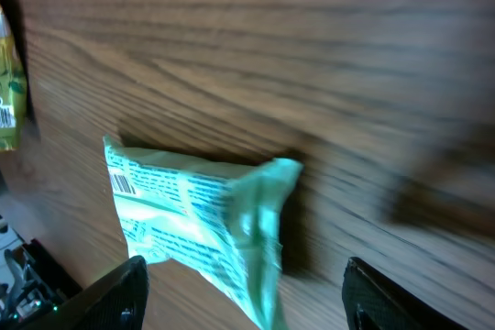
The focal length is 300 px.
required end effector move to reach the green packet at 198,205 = left 1.9 cm, up 0.3 cm and forward 3.5 cm
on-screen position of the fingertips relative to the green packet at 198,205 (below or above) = below
